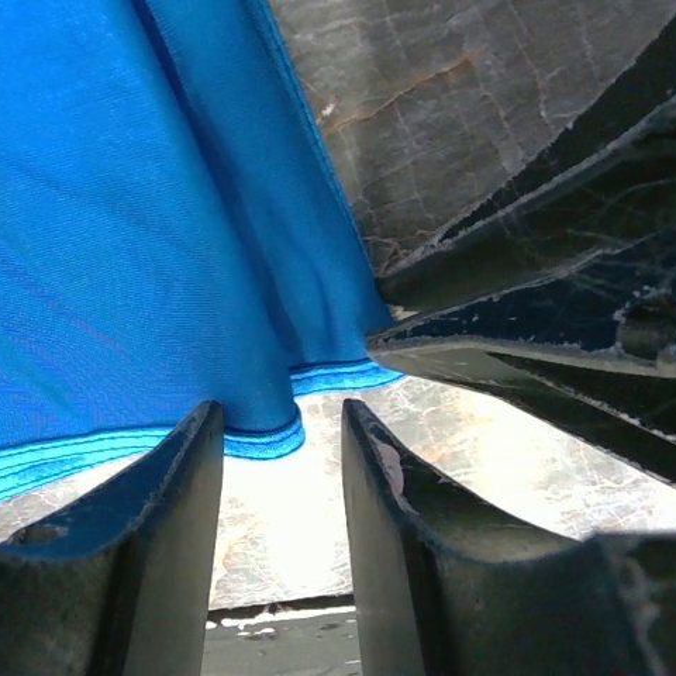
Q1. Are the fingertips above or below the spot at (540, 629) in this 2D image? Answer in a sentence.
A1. The fingertips appear above the spot at (540, 629) in the 2D image.

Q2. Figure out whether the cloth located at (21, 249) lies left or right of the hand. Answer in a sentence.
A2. Measured against the claw, the cloth lies left.

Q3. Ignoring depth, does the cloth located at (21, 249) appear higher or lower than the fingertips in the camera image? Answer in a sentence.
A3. The cloth located at (21, 249) is higher in the camera image.

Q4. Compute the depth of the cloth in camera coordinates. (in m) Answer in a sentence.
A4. The camera is separated from the cloth by 0.141 meters.

